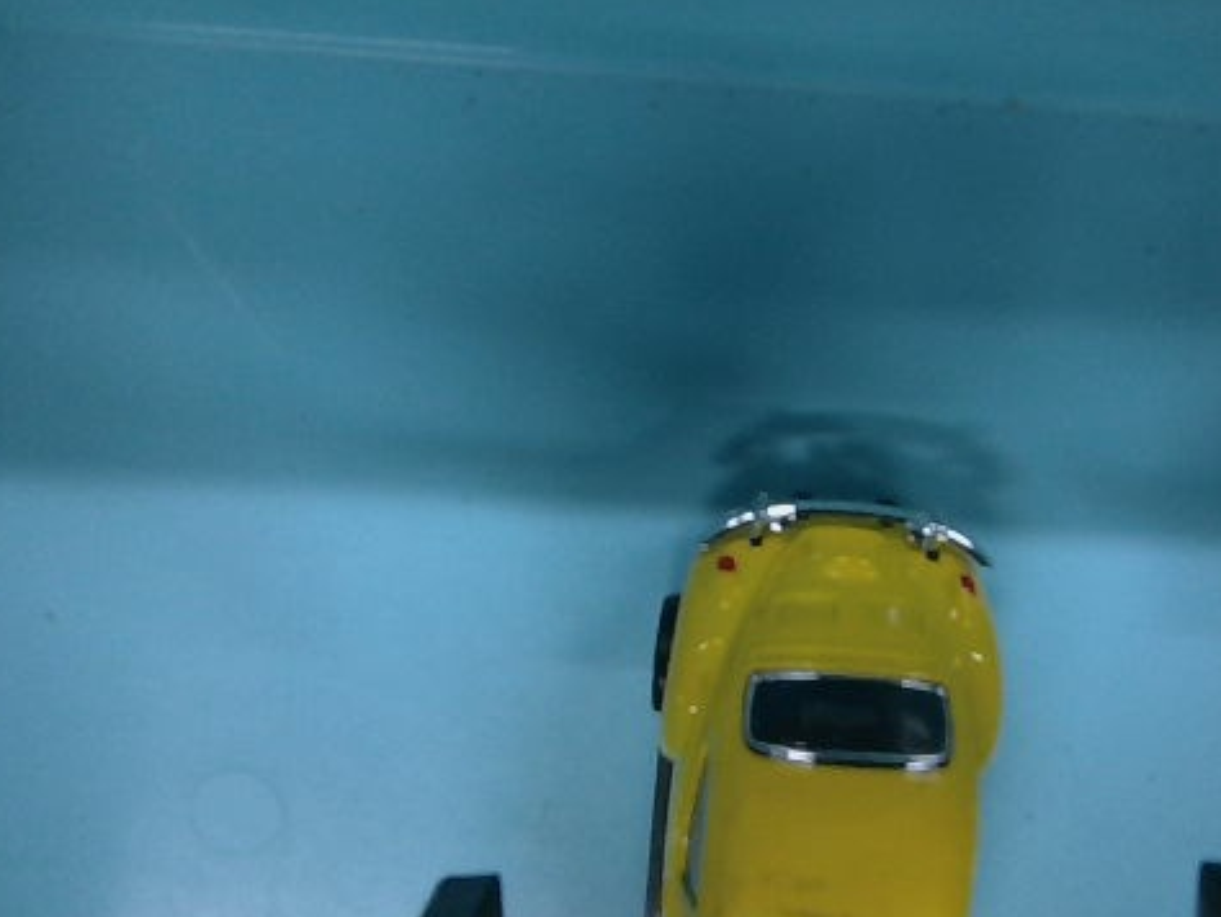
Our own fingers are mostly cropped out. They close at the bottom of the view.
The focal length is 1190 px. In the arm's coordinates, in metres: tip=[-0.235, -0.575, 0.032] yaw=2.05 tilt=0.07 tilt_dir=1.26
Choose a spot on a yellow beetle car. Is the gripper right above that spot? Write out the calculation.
Yellow beetle car: at (815, 856)
Spot straight below the gripper: (845, 908)
Gap right in the picture ≈ -0.006 m
Gap up in the picture ≈ 0.017 m
Picture right, in the arm's axes = (cos(yaw), sin(yaw)) = (cos(2.05), sin(2.05)) = (-0.461, 0.887)
Picture up, in the arm's axes = (-sin(yaw), cos(yaw)) = (-0.887, -0.461)
Move = gap right × picture right + gap up × picture up = -0.006 × (-0.461, 0.887) + 0.017 × (-0.887, -0.461) = (-0.012, -0.013) m
New position = tip + move = (-0.235, -0.575) + (-0.012, -0.013) = (-0.247, -0.588) m
Distance to move = √((-0.012)² + (-0.013)²) = 0.018 m
Lined up (within 0.02 m)? 0.018 < 0.02, so yes
